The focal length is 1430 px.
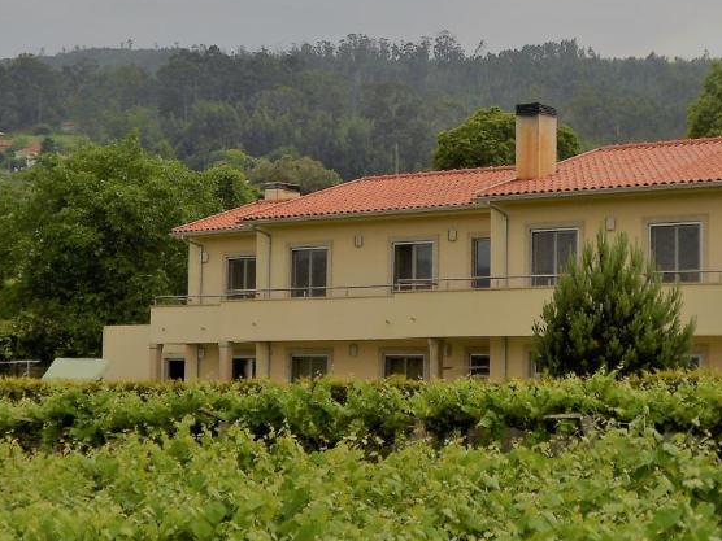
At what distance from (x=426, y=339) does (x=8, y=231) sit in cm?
2687

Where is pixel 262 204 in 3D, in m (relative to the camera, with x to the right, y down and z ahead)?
(-2.89, -1.96, 42.38)

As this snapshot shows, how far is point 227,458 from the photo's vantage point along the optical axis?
10.2 meters

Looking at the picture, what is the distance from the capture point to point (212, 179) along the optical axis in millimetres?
62882

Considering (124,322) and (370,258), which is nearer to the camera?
(370,258)

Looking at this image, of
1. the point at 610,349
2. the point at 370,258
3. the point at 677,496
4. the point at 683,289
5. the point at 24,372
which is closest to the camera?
the point at 677,496

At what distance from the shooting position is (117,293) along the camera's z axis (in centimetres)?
5406

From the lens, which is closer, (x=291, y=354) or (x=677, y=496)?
(x=677, y=496)

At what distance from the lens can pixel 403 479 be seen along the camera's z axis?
9.30 meters

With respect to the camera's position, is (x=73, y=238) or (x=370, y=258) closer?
(x=370, y=258)

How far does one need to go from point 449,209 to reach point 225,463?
26.1 meters

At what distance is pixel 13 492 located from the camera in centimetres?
980

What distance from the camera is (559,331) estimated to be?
83.4 ft

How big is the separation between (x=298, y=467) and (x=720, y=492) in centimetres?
286

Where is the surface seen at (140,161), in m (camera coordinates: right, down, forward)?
(-8.67, -4.31, 56.71)

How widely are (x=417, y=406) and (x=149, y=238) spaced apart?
130 ft

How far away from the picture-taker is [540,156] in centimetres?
3462

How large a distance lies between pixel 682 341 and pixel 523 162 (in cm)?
1033

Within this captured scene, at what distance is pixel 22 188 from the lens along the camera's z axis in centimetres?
6079

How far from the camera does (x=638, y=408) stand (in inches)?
588

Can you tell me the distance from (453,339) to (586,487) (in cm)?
2672

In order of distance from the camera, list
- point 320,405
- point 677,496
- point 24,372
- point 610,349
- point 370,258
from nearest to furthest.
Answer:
point 677,496
point 320,405
point 610,349
point 370,258
point 24,372

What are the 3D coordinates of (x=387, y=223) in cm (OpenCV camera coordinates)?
(70, -122, 3721)
